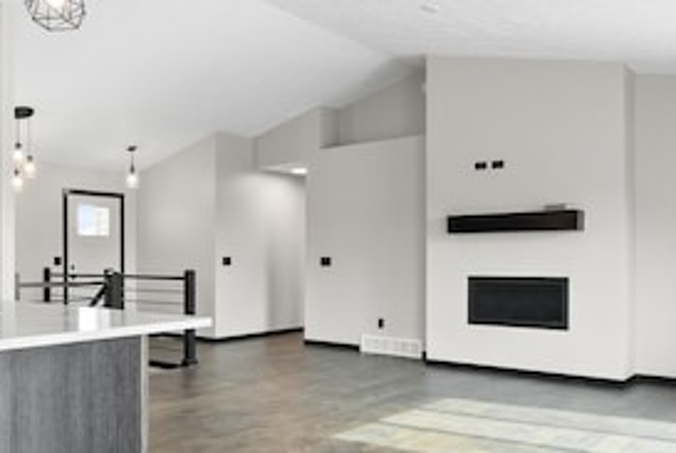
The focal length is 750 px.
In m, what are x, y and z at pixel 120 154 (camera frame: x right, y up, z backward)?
(-2.87, 0.94, -9.47)

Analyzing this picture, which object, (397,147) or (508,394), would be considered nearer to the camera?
(508,394)

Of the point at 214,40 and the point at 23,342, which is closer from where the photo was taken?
the point at 23,342

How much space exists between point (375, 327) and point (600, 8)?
187 inches

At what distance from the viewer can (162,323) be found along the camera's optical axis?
2.69 m

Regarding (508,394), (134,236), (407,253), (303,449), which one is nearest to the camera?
(303,449)

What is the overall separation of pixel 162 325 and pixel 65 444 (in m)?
0.54

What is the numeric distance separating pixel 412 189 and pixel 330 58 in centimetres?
176

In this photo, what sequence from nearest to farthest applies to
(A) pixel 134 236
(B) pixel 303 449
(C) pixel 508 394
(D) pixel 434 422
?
(B) pixel 303 449 < (D) pixel 434 422 < (C) pixel 508 394 < (A) pixel 134 236

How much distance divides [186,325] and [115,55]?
4729 mm

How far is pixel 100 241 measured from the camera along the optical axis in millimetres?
9961

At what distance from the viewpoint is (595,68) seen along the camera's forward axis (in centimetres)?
704

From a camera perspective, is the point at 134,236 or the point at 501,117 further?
the point at 134,236

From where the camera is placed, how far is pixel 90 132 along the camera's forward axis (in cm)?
845

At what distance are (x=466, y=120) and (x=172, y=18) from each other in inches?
122

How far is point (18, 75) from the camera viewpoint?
21.7ft

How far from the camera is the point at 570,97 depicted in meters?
7.17

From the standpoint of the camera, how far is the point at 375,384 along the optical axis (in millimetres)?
6749

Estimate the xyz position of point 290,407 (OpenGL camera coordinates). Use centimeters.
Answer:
(-39, -139, -568)

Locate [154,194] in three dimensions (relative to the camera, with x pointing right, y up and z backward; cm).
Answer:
(-259, 45, -1017)

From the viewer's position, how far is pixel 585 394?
6561 millimetres

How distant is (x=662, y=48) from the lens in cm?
605

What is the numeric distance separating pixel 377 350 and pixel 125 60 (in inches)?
171
